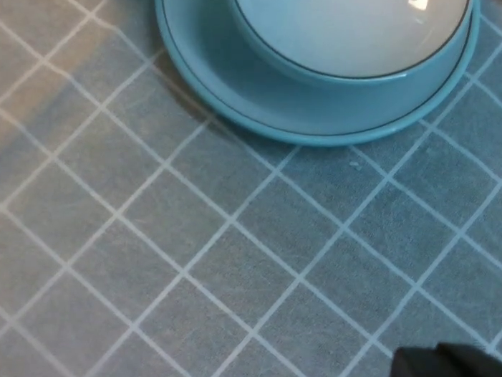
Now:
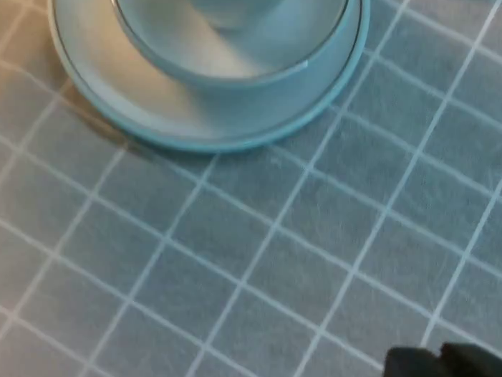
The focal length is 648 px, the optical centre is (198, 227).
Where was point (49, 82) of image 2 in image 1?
[143, 47]
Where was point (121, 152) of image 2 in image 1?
[201, 127]
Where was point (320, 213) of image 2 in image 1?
[391, 223]
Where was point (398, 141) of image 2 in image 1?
[483, 167]
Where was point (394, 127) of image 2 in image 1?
[480, 151]
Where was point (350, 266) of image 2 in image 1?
[414, 282]
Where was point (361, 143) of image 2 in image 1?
[443, 162]
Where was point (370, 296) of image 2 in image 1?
[429, 315]
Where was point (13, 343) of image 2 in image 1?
[62, 293]
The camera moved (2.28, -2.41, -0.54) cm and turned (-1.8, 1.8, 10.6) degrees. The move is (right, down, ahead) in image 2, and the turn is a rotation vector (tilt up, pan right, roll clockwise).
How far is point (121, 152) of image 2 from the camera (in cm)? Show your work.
In image 1: (201, 127)
Lens distortion: small
Without the rotation = (201, 127) rotated by (1.8, -1.8, -10.6) degrees = (160, 109)
Disparity in y = 109 − 152 = -43 px
Pixels from centre = 109 − 227 = -118 px
Depth = (focal length × move down − pixels from centre × move ahead) / disparity = (648 × (-2.41) − (-118) × (-0.54)) / (-43) = (-1561.68 − 63.72) / (-43) = -1625.4 / (-43) = 37.8 cm
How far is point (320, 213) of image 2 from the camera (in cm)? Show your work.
In image 1: (391, 223)
Lens distortion: small
Without the rotation = (391, 223) rotated by (1.8, -1.8, -10.6) degrees = (364, 170)
Disparity in x = 364 − 320 = 44 px
Pixels from centre = 364 − 198 = 166 px
Depth = (focal length × move right − pixels from centre × move ahead) / disparity = (648 × 2.28 − 166 × (-0.54)) / 44 = (1477.44 − (-89.64)) / 44 = 1567.08 / 44 = 35.6 cm
